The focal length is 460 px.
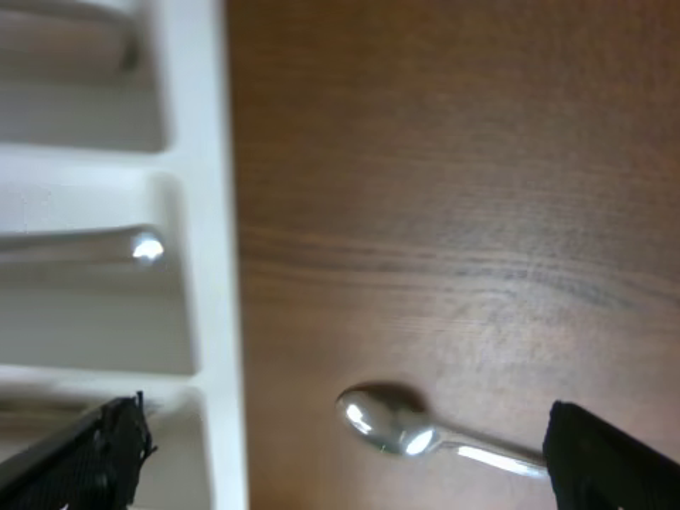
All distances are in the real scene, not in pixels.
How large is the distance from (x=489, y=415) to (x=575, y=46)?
20.7 cm

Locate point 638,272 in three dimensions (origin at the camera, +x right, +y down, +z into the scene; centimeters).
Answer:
(14.9, 0.9, 22.8)

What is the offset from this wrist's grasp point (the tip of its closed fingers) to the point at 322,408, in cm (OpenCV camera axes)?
(-1.1, 5.9, 18.5)

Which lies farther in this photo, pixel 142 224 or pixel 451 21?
pixel 142 224

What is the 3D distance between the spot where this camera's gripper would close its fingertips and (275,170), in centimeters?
13.6

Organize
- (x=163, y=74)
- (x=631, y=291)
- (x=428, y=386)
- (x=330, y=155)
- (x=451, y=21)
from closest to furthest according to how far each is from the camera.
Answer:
(x=163, y=74) → (x=451, y=21) → (x=330, y=155) → (x=631, y=291) → (x=428, y=386)

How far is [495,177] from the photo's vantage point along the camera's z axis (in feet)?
0.673

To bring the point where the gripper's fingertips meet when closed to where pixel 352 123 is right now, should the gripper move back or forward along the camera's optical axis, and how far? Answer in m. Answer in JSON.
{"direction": "forward", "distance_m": 0.100}

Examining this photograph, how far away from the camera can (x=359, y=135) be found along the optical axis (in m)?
0.197

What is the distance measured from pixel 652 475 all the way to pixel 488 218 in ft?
0.531

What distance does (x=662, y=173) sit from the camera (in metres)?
0.203

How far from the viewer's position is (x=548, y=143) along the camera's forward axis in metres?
0.197

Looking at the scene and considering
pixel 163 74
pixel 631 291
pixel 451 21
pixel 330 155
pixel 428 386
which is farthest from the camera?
pixel 428 386

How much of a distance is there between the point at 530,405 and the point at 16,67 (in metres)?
0.311

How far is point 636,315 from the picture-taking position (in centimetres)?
24.0

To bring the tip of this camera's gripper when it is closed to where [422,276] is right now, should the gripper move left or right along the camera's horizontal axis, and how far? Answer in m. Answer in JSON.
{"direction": "right", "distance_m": 0.042}

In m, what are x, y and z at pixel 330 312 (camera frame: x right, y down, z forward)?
(-0.005, 0.030, 0.244)

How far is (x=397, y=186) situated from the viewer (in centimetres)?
20.9

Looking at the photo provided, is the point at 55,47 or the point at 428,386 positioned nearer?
the point at 55,47

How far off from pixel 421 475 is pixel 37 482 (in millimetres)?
290

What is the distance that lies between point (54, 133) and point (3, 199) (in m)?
0.071

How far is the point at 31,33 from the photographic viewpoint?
0.178 meters

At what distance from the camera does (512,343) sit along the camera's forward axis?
25.2 centimetres

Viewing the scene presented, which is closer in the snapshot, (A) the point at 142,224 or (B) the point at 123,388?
(A) the point at 142,224

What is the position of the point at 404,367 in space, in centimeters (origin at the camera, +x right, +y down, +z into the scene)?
(3.7, 6.4, 26.2)

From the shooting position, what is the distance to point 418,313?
9.57 inches

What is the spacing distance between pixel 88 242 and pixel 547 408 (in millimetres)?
273
